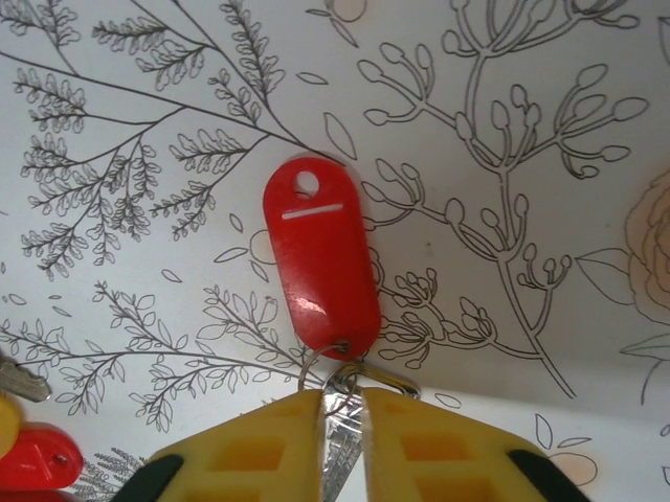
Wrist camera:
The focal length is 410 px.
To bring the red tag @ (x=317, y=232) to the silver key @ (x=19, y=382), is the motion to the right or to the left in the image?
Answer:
left
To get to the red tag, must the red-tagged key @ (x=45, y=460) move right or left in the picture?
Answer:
right
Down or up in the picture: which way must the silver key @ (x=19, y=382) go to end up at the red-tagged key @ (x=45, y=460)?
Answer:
down
